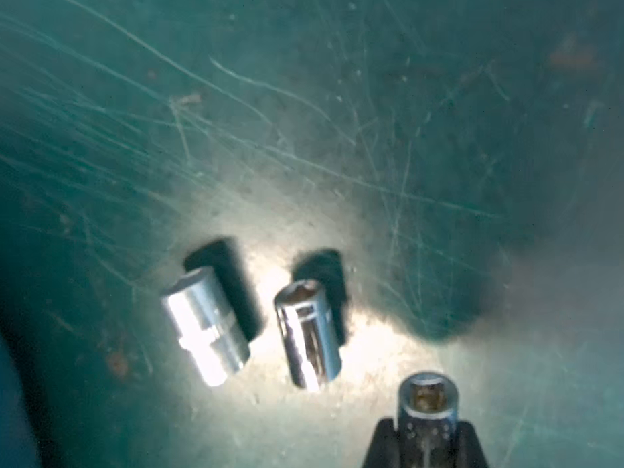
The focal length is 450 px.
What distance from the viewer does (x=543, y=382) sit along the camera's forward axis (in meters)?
0.11

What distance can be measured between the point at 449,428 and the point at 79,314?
0.10 m

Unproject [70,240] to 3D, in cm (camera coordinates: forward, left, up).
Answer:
(12.2, 5.6, -0.1)

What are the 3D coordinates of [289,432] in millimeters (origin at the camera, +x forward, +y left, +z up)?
(128, 4, -49)

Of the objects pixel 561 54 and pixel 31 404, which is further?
pixel 31 404

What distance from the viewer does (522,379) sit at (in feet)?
0.36

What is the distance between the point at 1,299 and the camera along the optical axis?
0.13 metres

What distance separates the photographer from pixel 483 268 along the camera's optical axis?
0.10m

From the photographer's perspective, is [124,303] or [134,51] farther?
[124,303]

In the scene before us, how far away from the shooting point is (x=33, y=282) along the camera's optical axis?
12.8cm

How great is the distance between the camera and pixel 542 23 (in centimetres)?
8.3

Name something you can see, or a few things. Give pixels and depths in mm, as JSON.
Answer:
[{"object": "socket", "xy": [427, 398], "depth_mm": 91}]

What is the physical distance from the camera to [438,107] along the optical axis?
93mm

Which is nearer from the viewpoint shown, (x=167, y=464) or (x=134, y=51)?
(x=134, y=51)

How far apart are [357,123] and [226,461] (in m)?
0.09

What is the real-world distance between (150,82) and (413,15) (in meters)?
0.06

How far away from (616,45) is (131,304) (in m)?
0.13

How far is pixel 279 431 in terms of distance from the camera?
12.8cm
